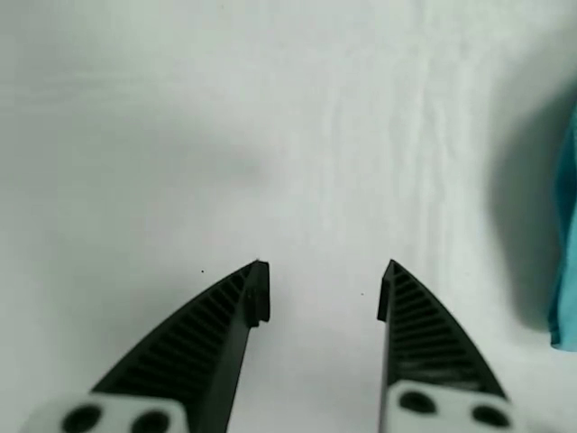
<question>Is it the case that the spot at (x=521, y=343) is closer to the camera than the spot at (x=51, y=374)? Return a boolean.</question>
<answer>true</answer>
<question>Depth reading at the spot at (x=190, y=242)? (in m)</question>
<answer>roughly 0.204 meters</answer>
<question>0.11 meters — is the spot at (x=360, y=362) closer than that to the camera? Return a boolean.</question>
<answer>false</answer>
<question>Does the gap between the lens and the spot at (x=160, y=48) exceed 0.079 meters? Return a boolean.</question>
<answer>true</answer>
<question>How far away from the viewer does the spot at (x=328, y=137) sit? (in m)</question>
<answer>roughly 0.178 meters</answer>
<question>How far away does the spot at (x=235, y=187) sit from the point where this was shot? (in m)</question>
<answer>roughly 0.192 meters</answer>
